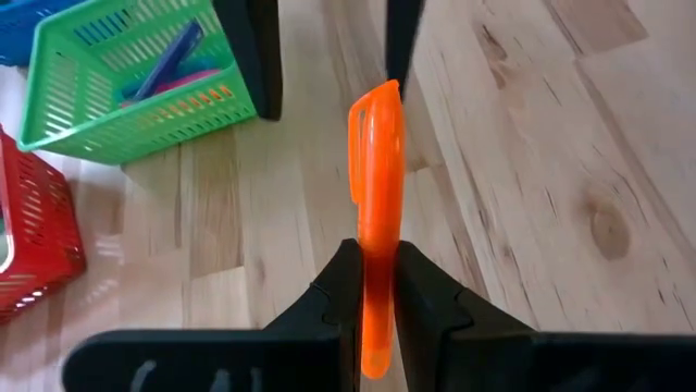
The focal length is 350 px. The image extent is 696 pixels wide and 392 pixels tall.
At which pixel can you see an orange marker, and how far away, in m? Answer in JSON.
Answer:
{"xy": [375, 163], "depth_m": 0.093}

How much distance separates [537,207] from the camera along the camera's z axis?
0.186 metres

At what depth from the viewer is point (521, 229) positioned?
18.5 cm

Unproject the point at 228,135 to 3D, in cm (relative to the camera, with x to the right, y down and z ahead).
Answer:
(-8.7, -4.6, 25.1)

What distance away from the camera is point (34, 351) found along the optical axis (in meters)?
0.229

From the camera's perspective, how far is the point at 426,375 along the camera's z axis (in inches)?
2.95

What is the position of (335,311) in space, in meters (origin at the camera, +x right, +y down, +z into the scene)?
(-0.003, 0.020, 0.064)

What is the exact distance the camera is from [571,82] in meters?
0.205

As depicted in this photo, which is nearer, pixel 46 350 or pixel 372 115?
pixel 372 115

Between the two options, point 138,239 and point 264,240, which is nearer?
point 264,240

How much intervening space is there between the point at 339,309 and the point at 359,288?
0.013 meters

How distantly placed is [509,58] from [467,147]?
67 mm

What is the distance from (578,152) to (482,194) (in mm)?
56

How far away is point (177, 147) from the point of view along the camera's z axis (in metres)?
0.259

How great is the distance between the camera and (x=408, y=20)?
0.099m

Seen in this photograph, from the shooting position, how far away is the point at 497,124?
8.14 inches

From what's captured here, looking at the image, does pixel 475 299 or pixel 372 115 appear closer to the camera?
pixel 475 299

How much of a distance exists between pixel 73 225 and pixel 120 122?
0.317 ft
